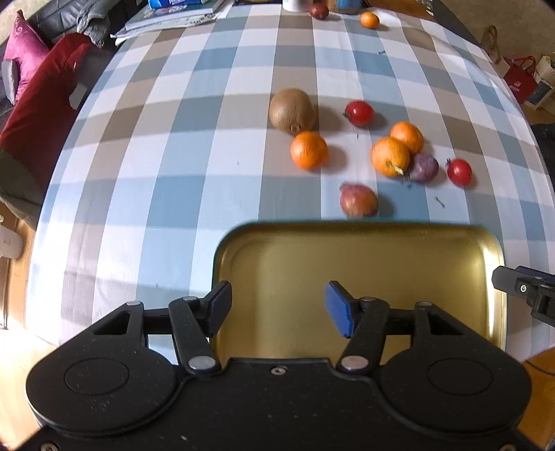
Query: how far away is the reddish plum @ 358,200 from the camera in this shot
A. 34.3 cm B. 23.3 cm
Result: B
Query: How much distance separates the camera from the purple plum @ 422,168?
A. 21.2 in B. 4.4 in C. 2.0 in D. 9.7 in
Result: D
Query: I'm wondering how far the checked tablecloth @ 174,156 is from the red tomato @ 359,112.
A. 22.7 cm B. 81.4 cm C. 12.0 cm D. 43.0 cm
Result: A
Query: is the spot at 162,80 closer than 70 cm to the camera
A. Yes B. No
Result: A
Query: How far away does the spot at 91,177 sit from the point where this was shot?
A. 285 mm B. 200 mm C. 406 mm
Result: A
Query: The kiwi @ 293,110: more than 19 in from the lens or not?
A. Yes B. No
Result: B
